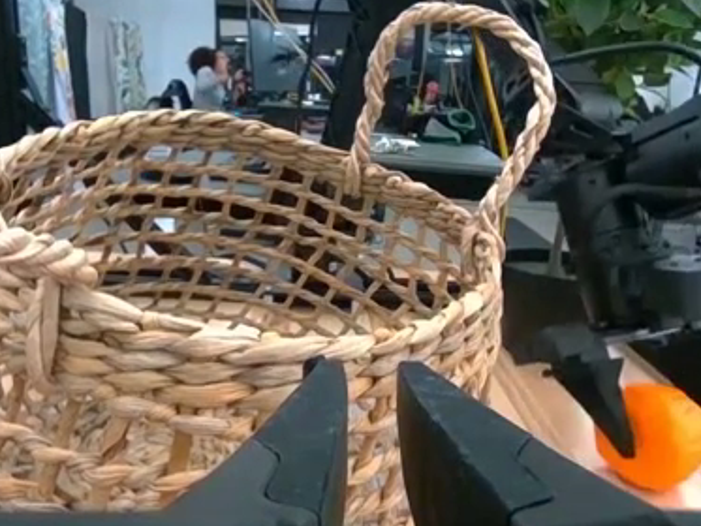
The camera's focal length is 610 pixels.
true distance the spot at pixel (696, 340) to the spot at pixel (322, 168) (m) ... 0.30
true distance the spot at pixel (311, 431) to the spot at pixel (482, 181) (m) ... 1.05
true distance the spot at pixel (202, 12) to the spot at pixel (500, 363) (m) ... 4.94
the spot at pixel (322, 168) distance to camera (m) ... 0.42
distance camera to the spot at pixel (311, 431) (m) ... 0.08
